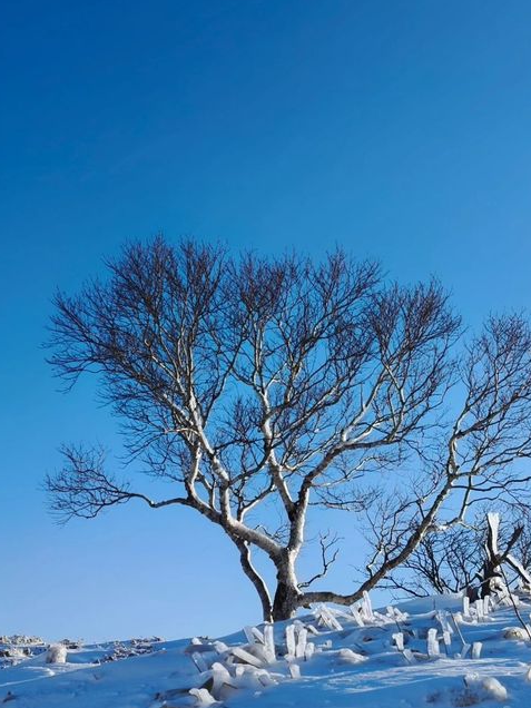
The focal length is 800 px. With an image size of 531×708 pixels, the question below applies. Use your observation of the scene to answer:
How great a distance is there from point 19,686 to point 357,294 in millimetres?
9549

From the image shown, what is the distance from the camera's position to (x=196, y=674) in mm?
3674

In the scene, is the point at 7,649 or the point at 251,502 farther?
the point at 251,502

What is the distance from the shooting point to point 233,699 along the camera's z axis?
10.4ft

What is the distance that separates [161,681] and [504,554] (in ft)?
11.6

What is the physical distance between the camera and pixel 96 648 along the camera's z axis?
6.79 metres

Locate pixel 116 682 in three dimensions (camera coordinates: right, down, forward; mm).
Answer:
(-726, 1598, 3806)

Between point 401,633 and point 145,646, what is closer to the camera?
point 401,633

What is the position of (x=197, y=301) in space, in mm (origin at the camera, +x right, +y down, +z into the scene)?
(-1033, -801, 12223)

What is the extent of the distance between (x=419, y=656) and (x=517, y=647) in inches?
20.0

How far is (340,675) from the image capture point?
11.0 ft

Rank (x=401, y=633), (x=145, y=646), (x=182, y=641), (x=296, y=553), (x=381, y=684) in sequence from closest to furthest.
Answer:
(x=381, y=684)
(x=401, y=633)
(x=182, y=641)
(x=145, y=646)
(x=296, y=553)

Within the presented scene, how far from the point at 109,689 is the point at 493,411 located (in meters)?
9.90

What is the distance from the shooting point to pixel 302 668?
3.63m

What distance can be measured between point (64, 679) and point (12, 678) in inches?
22.5

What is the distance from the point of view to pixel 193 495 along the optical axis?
12192 millimetres

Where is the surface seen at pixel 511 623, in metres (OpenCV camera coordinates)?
(1.40, 1.53, 4.44)

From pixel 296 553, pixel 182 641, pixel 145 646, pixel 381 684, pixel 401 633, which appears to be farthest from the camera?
pixel 296 553

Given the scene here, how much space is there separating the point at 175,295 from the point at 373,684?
31.4 feet

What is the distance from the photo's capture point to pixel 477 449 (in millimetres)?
12550

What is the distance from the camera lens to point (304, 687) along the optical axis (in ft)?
10.4

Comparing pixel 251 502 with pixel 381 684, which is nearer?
pixel 381 684

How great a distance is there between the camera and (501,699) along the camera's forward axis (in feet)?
8.79
